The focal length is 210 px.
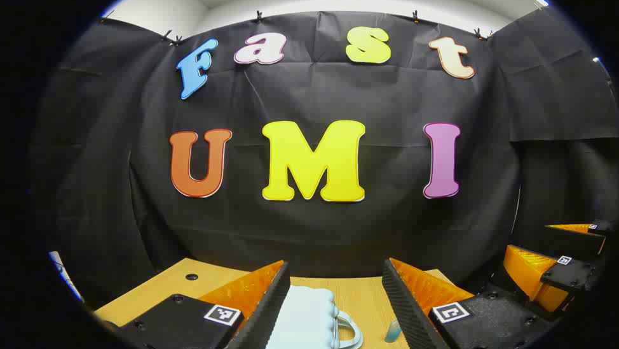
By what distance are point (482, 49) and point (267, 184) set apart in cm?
112.8

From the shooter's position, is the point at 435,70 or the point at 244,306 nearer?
the point at 244,306

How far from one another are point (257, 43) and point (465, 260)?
1343mm

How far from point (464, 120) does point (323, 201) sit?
630mm

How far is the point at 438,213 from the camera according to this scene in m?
0.591

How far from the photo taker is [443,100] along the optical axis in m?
0.582

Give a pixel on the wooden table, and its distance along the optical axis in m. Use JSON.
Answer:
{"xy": [372, 301], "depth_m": 0.482}

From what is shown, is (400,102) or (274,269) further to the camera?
(400,102)

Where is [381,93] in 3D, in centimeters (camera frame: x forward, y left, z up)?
(61.3, -24.0, 32.2)

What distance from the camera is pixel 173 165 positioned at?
701 millimetres

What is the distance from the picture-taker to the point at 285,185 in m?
0.644

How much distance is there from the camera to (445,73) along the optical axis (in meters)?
0.577

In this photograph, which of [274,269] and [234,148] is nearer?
[274,269]

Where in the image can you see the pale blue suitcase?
[306,333]

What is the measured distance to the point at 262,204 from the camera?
0.657 meters

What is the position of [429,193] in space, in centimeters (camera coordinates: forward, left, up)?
(59.0, -40.4, -7.5)

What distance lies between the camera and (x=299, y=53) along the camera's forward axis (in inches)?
25.42

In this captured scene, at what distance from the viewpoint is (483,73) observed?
0.495 metres

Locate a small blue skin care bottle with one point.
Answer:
(393,330)

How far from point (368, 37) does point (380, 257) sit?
96.4cm
